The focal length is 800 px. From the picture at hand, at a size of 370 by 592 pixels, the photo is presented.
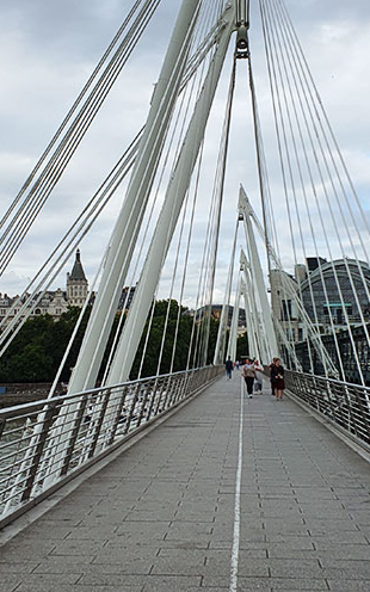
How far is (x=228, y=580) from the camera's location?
16.6 feet

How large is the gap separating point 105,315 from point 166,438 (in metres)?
2.64

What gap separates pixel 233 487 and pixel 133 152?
24.6 feet

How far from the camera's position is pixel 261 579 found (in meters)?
5.11

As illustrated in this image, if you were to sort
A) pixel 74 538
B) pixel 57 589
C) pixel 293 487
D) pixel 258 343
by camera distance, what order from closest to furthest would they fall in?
1. pixel 57 589
2. pixel 74 538
3. pixel 293 487
4. pixel 258 343

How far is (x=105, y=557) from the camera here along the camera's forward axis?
5.60 meters

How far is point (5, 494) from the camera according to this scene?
7198mm

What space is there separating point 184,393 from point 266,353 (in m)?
34.0

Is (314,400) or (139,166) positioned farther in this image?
(314,400)

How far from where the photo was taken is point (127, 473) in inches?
374

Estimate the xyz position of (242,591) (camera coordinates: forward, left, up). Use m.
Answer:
(4.83, -0.34, -1.71)

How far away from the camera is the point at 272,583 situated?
5.03 m

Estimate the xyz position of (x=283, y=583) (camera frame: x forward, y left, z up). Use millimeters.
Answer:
(5033, -600, -1738)

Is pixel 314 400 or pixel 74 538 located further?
pixel 314 400

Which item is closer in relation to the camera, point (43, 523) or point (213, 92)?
point (43, 523)

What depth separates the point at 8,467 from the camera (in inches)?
270

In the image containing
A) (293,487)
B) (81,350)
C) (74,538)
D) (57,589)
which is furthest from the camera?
(81,350)

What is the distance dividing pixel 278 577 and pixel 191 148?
13.5 meters

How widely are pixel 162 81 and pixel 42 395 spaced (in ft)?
179

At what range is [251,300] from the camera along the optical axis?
64435mm

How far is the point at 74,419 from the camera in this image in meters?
9.03

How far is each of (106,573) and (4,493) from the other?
6.80 ft

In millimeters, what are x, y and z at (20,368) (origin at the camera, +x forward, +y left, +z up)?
(69903, 14162, -6174)
